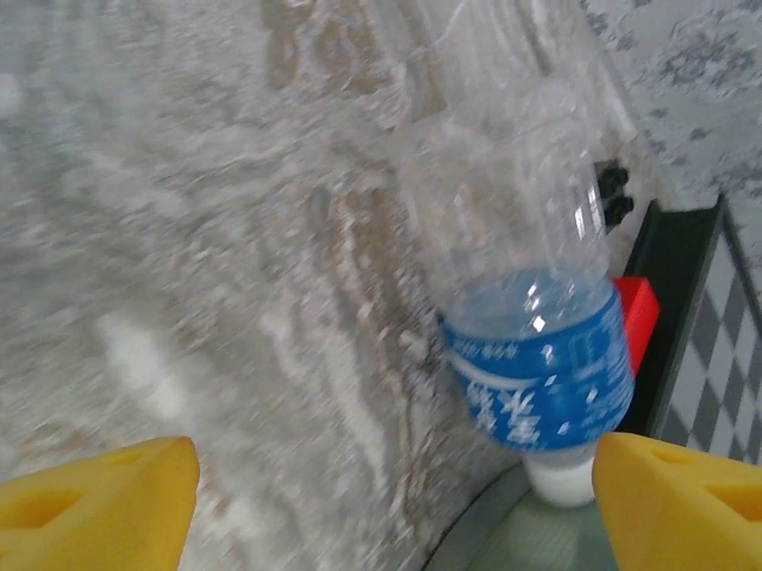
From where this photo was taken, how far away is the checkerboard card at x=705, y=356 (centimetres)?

Approx. 28.2 cm.

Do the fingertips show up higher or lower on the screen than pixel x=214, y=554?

Higher.

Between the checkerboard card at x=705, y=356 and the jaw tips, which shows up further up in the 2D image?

The checkerboard card at x=705, y=356.

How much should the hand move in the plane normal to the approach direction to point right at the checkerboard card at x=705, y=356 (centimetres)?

Right: 19.1 cm, down: 8.9 cm.

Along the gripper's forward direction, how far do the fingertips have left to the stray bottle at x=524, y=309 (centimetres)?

Approx. 6.3 cm.

